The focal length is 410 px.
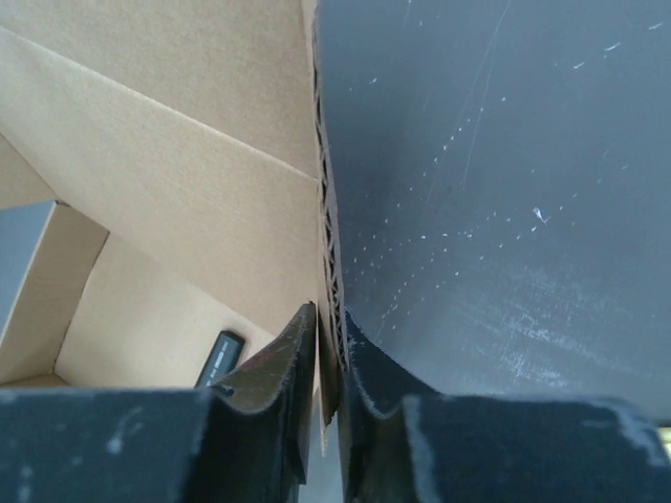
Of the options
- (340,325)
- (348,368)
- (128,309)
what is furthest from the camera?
(128,309)

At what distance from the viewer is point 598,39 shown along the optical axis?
278 mm

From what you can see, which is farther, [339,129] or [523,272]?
[339,129]

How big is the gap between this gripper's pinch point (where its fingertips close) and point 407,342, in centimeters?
17.9

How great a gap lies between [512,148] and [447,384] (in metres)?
0.178

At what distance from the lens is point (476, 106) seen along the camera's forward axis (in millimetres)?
300

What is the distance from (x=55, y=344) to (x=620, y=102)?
51.4 cm

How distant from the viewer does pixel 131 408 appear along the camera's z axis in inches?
1.28

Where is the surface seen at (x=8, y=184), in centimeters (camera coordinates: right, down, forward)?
(-24.0, -5.2, 29.9)

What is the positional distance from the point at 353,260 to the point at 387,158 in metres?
0.083

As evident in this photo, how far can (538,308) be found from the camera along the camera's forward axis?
28.7cm

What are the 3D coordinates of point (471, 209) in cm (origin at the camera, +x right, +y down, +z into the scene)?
(9.9, -3.4, 30.0)

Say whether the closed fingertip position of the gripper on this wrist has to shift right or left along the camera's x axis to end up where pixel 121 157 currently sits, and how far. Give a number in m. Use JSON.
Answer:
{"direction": "left", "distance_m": 0.105}

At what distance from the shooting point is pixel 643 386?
268 millimetres

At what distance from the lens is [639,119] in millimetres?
271

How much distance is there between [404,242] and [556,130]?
5.18 inches

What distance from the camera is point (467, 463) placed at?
0.030 metres

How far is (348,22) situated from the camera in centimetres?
32.8

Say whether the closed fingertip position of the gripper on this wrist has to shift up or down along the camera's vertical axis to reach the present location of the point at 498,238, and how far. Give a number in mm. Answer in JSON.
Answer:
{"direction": "up", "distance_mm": 32}

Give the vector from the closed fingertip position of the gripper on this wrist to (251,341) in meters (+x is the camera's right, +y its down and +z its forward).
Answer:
(-0.067, 0.052, 0.194)

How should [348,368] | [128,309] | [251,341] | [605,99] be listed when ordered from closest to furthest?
[348,368] → [605,99] → [251,341] → [128,309]

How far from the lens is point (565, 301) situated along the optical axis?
282mm

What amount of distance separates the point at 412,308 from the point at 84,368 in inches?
12.60

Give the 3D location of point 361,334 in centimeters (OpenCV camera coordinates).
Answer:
(0.7, 2.2, 11.2)

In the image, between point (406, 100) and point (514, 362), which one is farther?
point (406, 100)

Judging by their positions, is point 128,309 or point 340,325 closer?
point 340,325

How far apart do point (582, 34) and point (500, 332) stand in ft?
0.708
